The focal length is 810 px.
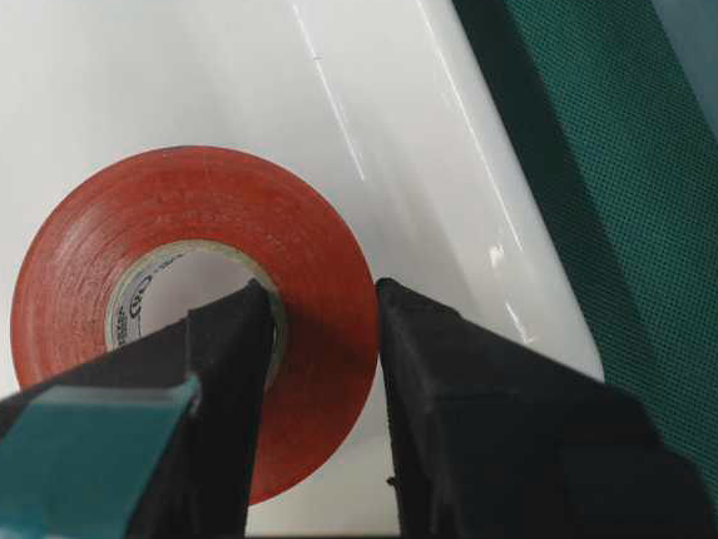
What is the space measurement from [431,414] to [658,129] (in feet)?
0.583

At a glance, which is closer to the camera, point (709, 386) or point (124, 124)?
point (124, 124)

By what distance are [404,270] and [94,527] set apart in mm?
143

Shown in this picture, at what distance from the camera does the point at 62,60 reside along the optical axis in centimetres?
21.3

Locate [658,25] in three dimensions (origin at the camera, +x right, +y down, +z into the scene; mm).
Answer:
(90, -73, 248)

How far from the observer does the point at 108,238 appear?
14.1 centimetres

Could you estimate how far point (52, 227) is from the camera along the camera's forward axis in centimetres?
14.1

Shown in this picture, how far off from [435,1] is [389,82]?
22 mm

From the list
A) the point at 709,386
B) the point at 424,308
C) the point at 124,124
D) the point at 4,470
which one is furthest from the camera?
the point at 709,386

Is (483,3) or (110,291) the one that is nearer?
(110,291)

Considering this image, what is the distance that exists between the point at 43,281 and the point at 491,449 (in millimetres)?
92

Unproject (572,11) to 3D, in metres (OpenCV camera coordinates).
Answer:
(0.063, -0.076, 0.242)

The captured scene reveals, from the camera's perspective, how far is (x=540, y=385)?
0.095 meters

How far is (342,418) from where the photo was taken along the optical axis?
147 millimetres

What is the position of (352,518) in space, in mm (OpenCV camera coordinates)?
(-2, 64, 209)

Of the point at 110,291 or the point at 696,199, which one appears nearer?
the point at 110,291

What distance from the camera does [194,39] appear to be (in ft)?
0.720

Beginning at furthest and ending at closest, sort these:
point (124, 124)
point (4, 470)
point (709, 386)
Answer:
1. point (709, 386)
2. point (124, 124)
3. point (4, 470)

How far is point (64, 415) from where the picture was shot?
0.274 ft

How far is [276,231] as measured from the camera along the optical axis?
145mm

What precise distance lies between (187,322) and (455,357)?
0.134 ft

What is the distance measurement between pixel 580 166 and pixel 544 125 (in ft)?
0.051

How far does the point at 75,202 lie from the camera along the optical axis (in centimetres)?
14.1
